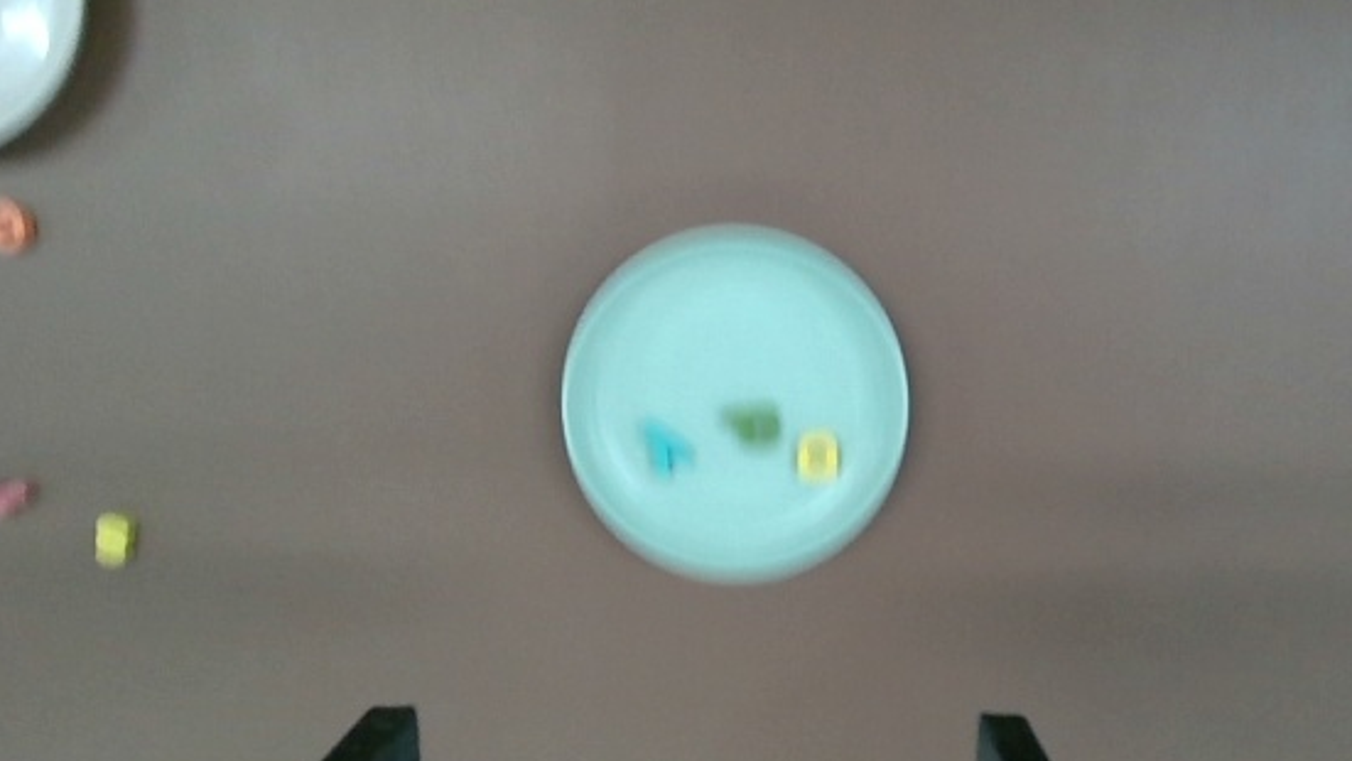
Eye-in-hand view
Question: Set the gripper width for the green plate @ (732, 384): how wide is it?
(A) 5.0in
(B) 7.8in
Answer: (B)

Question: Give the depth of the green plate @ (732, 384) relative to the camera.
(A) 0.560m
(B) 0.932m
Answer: (A)

